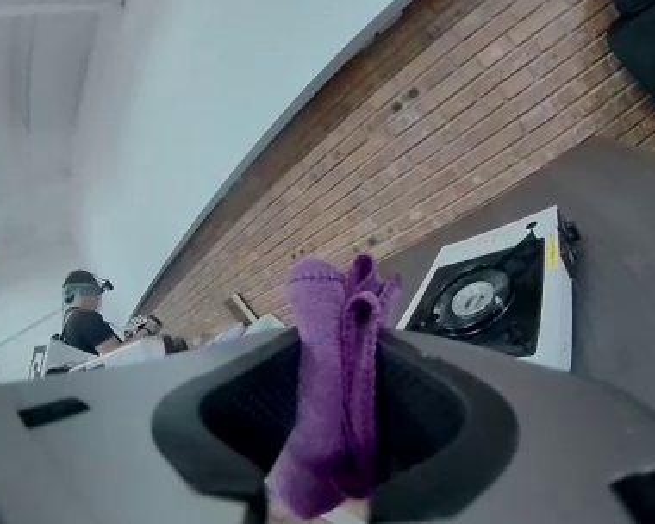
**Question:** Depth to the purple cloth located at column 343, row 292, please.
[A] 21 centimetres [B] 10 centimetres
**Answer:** [B] 10 centimetres

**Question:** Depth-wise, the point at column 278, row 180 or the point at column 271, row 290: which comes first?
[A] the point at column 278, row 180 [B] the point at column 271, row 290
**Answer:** [A] the point at column 278, row 180

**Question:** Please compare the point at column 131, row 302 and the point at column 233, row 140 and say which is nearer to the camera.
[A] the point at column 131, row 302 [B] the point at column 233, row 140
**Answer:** [B] the point at column 233, row 140

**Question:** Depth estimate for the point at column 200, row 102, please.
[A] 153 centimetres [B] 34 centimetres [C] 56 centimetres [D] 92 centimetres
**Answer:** [D] 92 centimetres

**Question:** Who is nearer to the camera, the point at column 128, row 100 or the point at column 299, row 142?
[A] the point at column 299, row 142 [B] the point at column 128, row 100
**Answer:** [A] the point at column 299, row 142

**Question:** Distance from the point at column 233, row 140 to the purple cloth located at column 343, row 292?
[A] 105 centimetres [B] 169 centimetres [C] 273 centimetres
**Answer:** [A] 105 centimetres

